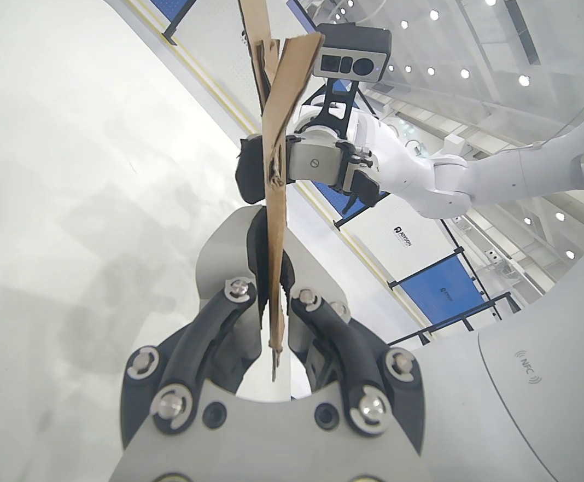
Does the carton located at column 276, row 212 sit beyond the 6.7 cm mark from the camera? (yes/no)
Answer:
yes
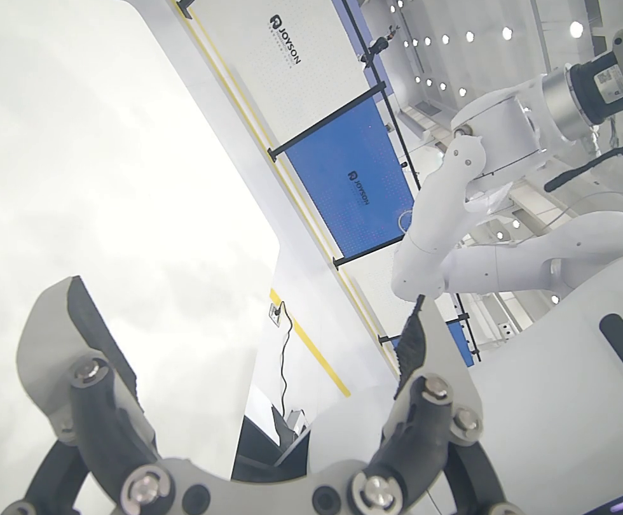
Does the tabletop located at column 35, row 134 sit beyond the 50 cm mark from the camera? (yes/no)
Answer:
no
